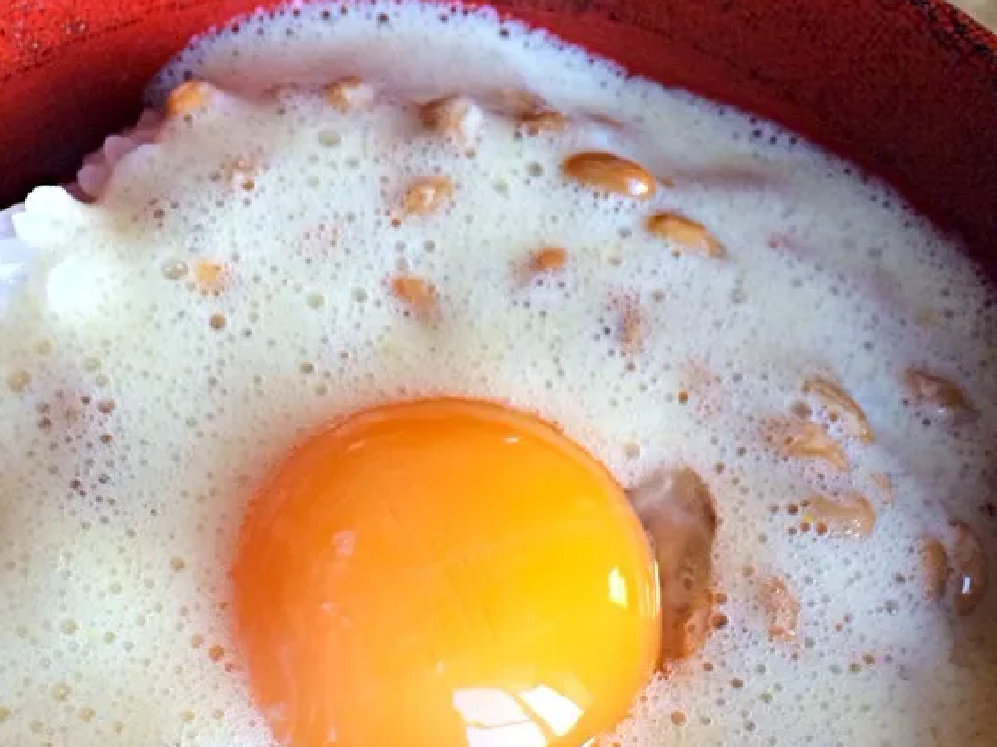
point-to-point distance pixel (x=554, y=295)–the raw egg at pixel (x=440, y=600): 38 millimeters.
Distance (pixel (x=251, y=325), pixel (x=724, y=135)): 57 millimeters.
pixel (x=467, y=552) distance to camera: 236 millimeters.
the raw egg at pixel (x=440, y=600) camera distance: 235 millimeters.
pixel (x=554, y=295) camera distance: 253 millimeters.
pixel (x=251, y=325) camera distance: 250 millimeters.
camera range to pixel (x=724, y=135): 267 millimeters.
